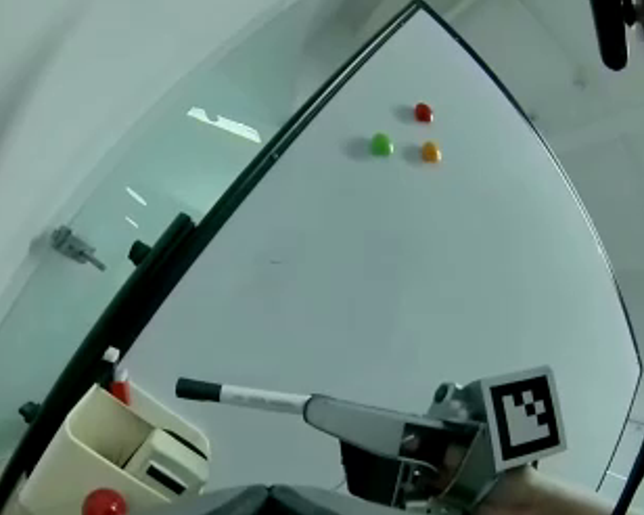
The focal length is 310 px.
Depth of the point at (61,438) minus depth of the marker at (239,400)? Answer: -0.082 m
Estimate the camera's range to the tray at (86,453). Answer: 0.146 m
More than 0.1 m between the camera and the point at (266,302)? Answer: yes
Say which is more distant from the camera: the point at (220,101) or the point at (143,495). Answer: the point at (220,101)
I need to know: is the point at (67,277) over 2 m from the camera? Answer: no
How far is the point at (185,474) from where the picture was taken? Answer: 0.172 m
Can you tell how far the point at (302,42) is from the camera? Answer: 1.436 m
